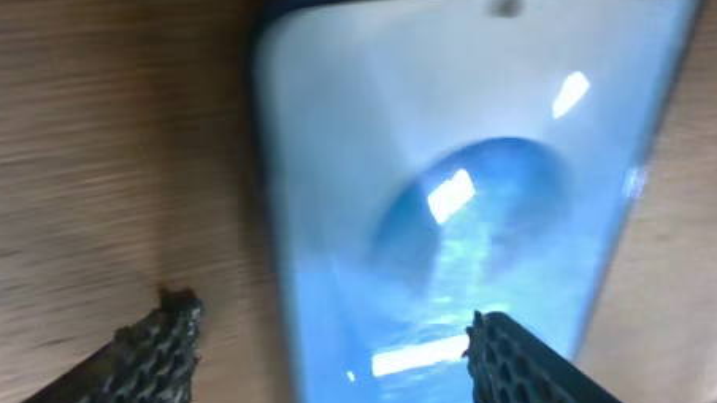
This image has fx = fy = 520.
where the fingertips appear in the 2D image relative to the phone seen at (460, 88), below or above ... Below.
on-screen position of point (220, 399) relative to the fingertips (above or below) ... Below.
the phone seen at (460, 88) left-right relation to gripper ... Right.
